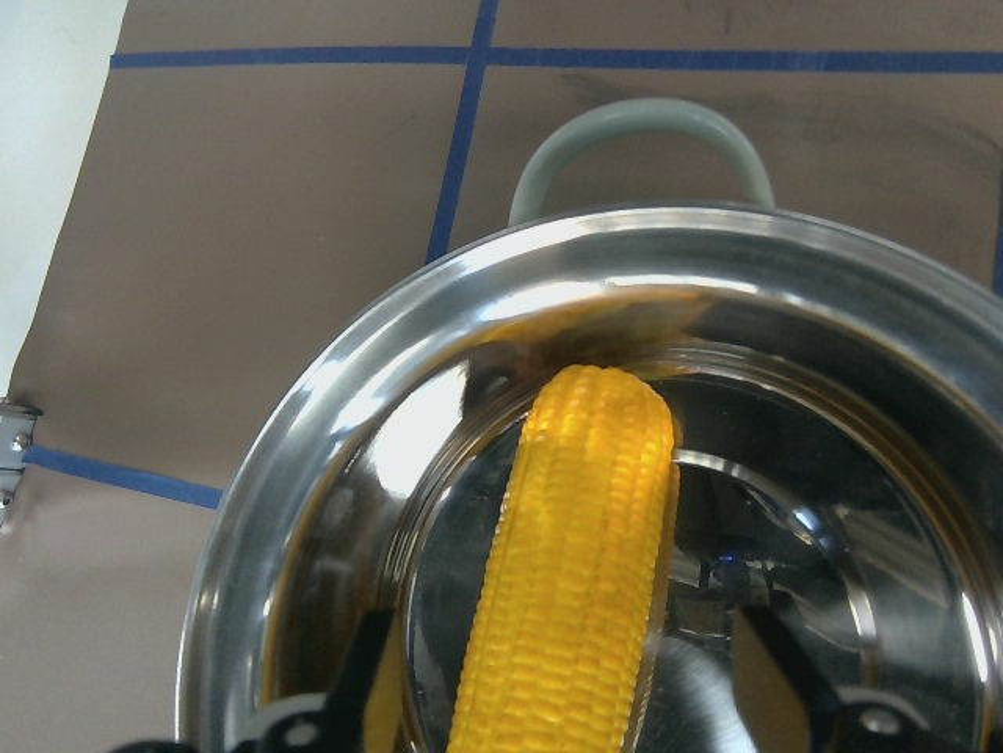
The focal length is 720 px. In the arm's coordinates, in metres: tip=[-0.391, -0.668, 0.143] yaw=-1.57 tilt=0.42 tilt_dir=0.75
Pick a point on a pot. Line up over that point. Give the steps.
Pot: pixel (823, 361)
Where the gripper would land: (597, 615)
Offset right in the image ≈ 0.064 m
Offset up in the image ≈ 0.067 m
Image right, in the arm's axes = (cos(yaw), sin(yaw)) = (cos(-1.57), sin(-1.57)) = (0.001, -1.000)
Image up, in the arm's axes = (-sin(yaw), cos(yaw)) = (1.000, 0.001)
Move = offset right × image right + offset up × image up = 0.064 × (0.001, -1.000) + 0.067 × (1.000, 0.001) = (0.067, -0.064) m
New position = tip + move = (-0.391, -0.668) + (0.067, -0.064) = (-0.324, -0.732) m
Length of the move = √(0.067² + (-0.064)²) = 0.093 m
Lined up before moving (within 0.02 m)? 0.093 ≥ 0.02, so no
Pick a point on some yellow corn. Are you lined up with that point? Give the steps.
Yellow corn: pixel (552, 662)
Where the gripper would land: (597, 615)
Offset right in the image ≈ -0.013 m
Offset up in the image ≈ -0.013 m
Image right, in the arm's axes = (cos(yaw), sin(yaw)) = (cos(-1.57), sin(-1.57)) = (0.001, -1.000)
Image up, in the arm's axes = (-sin(yaw), cos(yaw)) = (1.000, 0.001)
Move = offset right × image right + offset up × image up = -0.013 × (0.001, -1.000) + (-0.013) × (1.000, 0.001) = (-0.013, 0.013) m
New position = tip + move = (-0.391, -0.668) + (-0.013, 0.013) = (-0.404, -0.655) m
Length of the move = √((-0.013)² + 0.013²) = 0.018 m
Lined up (within 0.02 m)? 0.018 < 0.02, so yes
